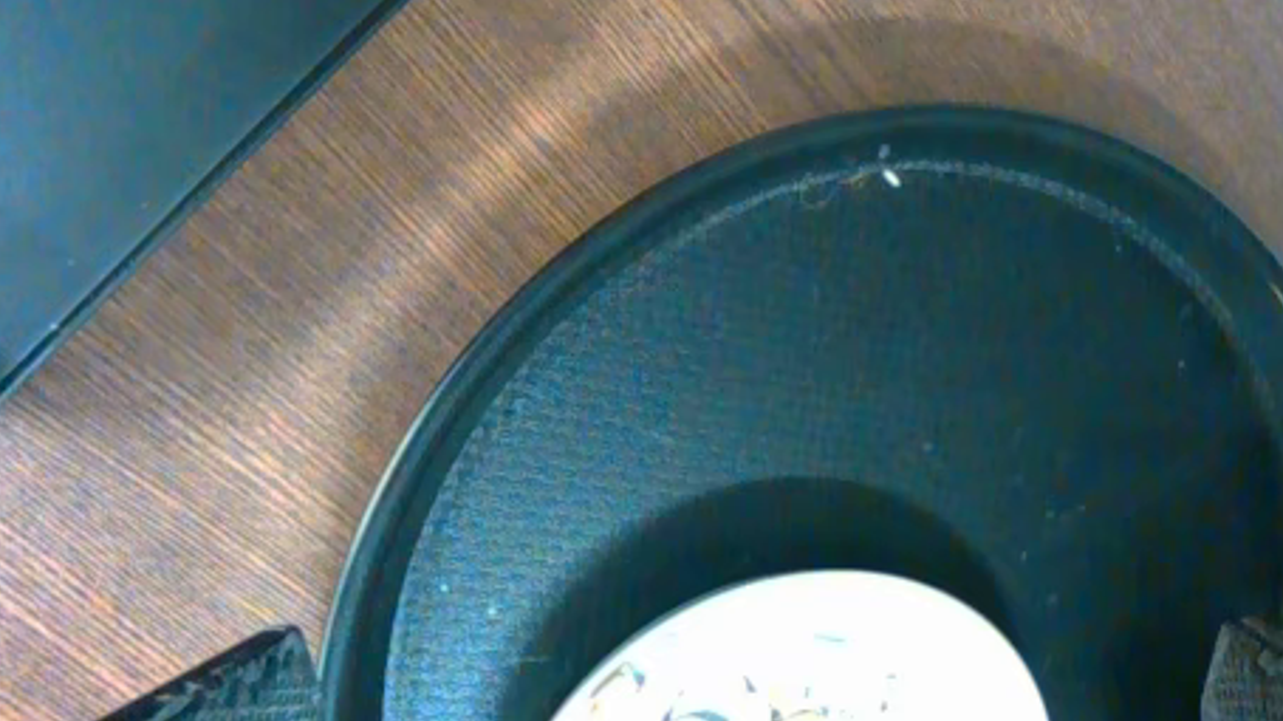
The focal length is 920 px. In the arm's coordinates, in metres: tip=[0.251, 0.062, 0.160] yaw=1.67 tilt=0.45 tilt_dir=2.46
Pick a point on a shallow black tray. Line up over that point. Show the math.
Shallow black tray: at (94, 69)
Where the gripper would land: (569, 384)
Error right in the image ≈ -0.107 m
Error up in the image ≈ 0.079 m
Image right, in the arm's axes = (cos(yaw), sin(yaw)) = (cos(1.67), sin(1.67)) = (-0.099, 0.995)
Image up, in the arm's axes = (-sin(yaw), cos(yaw)) = (-0.995, -0.099)
Move = error right × image right + error up × image up = -0.107 × (-0.099, 0.995) + 0.079 × (-0.995, -0.099) = (-0.068, -0.114) m
Goal = tip + move = (0.251, 0.062) + (-0.068, -0.114) = (0.183, -0.052) m
Distance to move = √((-0.068)² + (-0.114)²) = 0.133 m
Lined up before moving (within 0.02 m)? 0.133 ≥ 0.02, so no
